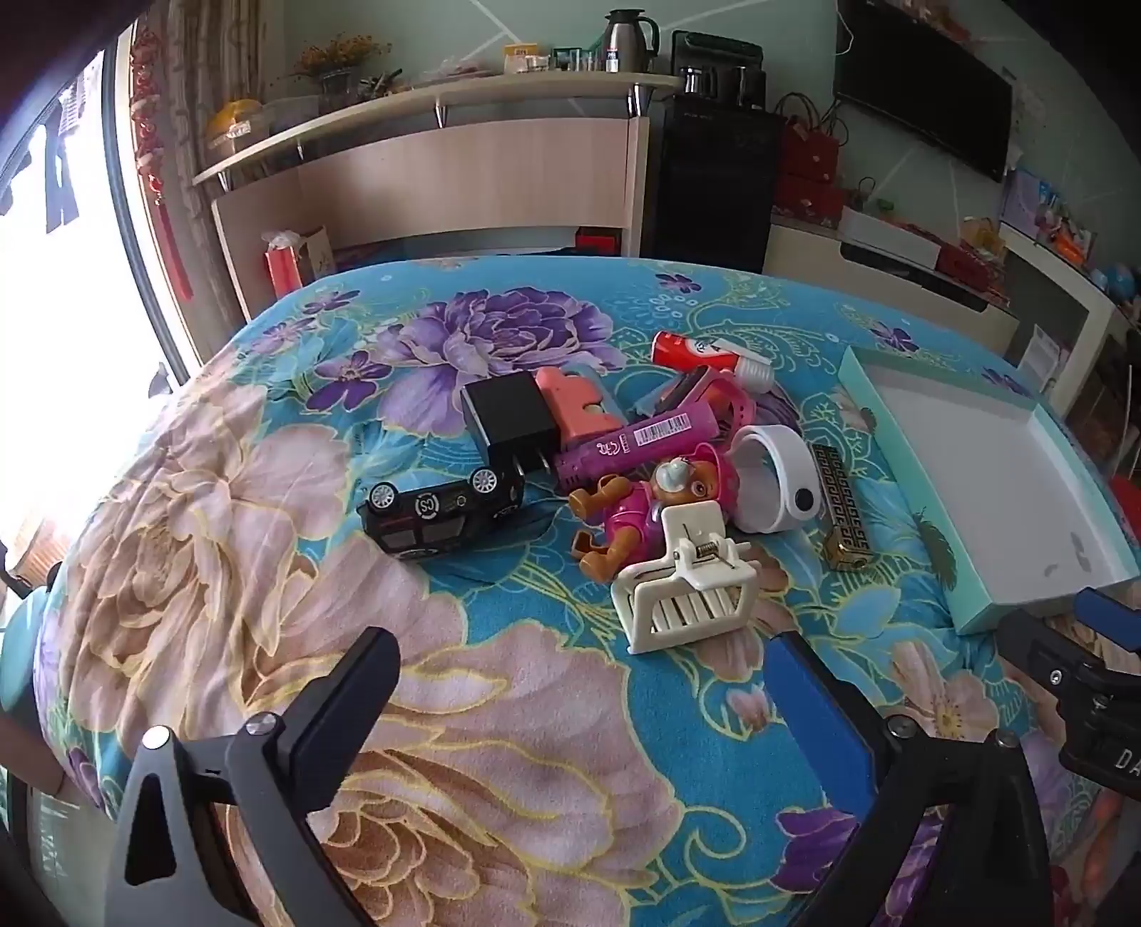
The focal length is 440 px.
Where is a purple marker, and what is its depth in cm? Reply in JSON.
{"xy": [667, 436], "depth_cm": 19.7}
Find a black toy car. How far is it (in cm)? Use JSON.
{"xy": [433, 519], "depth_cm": 17.0}
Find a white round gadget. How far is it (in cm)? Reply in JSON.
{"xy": [766, 490], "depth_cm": 20.6}
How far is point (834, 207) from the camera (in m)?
1.07
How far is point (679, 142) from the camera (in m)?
0.88
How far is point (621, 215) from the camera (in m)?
1.22
